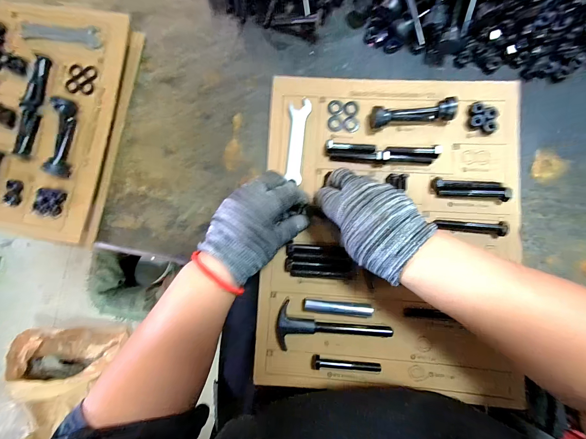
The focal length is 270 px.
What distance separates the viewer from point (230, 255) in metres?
0.255

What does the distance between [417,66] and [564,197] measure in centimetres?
24.0

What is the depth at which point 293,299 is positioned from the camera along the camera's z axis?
0.319 m

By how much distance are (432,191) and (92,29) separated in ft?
1.581

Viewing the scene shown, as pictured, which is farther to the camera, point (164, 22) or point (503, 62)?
point (164, 22)

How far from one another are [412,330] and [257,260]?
0.204 metres

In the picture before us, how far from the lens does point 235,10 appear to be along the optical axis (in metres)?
0.357

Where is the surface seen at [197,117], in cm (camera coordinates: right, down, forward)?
(-12.7, -13.6, 35.2)

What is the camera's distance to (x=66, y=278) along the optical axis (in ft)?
3.726

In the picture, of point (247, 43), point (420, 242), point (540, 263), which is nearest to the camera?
point (420, 242)

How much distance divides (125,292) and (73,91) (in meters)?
0.578

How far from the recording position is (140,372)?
0.253 meters

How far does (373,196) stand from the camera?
0.240 metres

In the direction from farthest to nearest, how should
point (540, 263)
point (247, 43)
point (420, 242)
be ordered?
point (247, 43) → point (540, 263) → point (420, 242)

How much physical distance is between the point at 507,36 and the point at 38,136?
594mm

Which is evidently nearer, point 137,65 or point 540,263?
point 540,263

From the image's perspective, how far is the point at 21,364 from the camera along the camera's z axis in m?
0.921

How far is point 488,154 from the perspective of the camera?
0.321 meters

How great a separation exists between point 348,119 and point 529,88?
8.82 inches

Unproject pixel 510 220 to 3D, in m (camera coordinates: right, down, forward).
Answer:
(0.253, 0.001, 0.309)

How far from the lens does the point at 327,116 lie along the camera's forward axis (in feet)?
1.112

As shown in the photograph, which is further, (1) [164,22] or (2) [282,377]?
(1) [164,22]

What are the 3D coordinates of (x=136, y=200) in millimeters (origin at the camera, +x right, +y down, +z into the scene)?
(-207, -24, 350)
